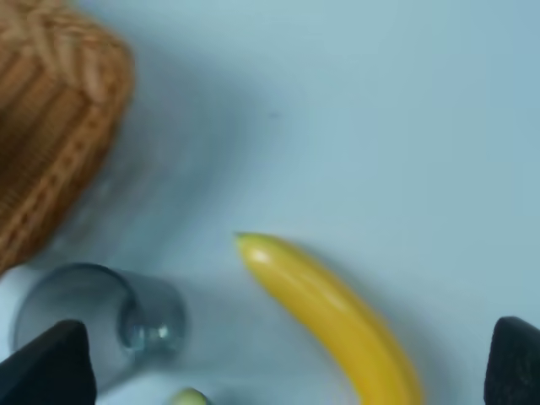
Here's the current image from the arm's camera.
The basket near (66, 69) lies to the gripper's left.
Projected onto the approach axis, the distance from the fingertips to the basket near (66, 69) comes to 27.0cm.
